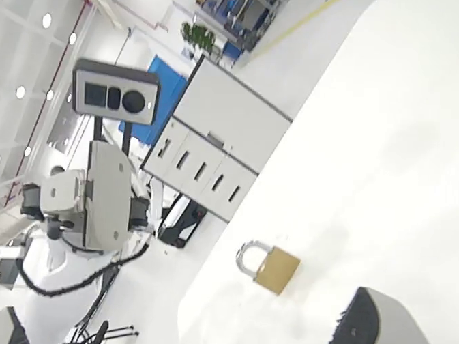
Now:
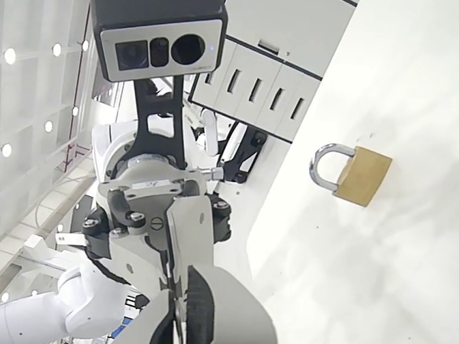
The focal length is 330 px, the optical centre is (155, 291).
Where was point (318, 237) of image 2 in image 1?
[239, 315]
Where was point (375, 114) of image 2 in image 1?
[290, 221]
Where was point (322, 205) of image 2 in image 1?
[244, 287]
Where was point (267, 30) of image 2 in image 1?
[216, 124]
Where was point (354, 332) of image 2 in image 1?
out of view
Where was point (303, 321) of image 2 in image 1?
out of view
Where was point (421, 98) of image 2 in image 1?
[325, 217]
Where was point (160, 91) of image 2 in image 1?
moved
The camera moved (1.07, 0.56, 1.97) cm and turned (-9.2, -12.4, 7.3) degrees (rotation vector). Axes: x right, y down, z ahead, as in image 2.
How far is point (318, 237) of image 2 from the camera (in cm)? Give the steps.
Match in image 1: (239, 315)
Lens distortion: small
With the camera's turn undone = (239, 315) rotated by (9.2, 12.4, -7.3) degrees = (320, 245)
Disparity in y = 245 − 237 = 8 px, too small to triangulate
Depth by eye ≈ 35.7 cm
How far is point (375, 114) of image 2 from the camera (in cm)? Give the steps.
Match in image 1: (290, 221)
Lens distortion: too large to triangulate
Depth by eye ≈ 30.6 cm
